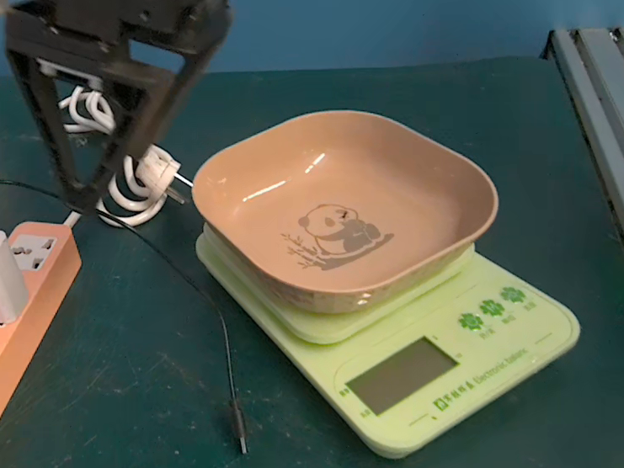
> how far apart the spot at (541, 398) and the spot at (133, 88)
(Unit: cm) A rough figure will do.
25
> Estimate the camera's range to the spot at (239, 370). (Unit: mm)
336
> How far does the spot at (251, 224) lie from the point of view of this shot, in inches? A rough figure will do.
14
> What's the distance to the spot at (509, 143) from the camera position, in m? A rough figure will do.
0.50
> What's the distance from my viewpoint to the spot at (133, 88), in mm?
205
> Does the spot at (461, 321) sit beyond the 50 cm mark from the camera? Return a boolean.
false
